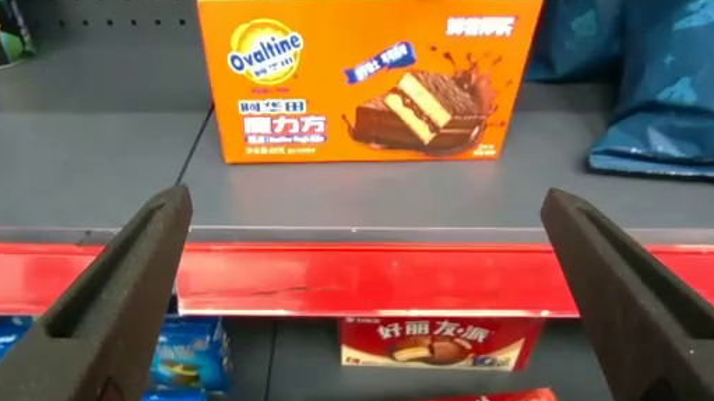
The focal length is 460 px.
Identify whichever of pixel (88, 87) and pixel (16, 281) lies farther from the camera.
Pixel (88, 87)
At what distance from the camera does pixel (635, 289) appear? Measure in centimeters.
8.8 centimetres
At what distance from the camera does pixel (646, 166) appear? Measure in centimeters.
27.5 centimetres
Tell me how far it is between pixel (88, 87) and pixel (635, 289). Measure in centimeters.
40.4 centimetres
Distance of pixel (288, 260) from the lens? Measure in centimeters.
23.9 centimetres
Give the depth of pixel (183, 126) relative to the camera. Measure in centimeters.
32.2 centimetres
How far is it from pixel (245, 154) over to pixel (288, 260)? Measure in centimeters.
8.0 centimetres
